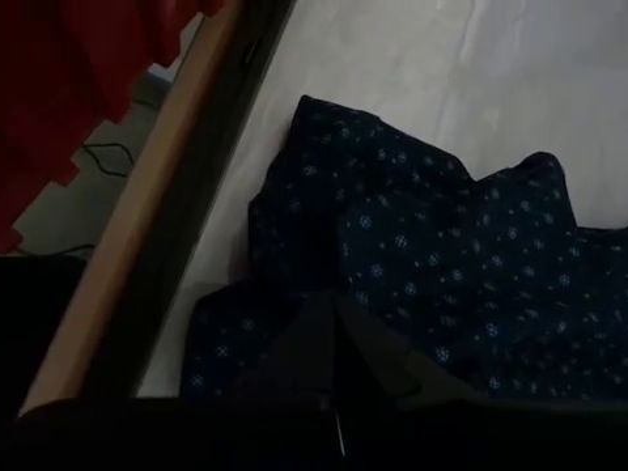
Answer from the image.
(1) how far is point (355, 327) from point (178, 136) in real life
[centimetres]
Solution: 16.1 centimetres
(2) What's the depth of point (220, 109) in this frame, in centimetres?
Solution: 21.7 centimetres
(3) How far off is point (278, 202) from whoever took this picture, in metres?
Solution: 0.202 metres
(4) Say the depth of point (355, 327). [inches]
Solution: 3.3 inches
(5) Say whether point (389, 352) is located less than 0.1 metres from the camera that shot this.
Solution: yes
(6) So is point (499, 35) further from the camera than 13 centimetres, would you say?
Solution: yes
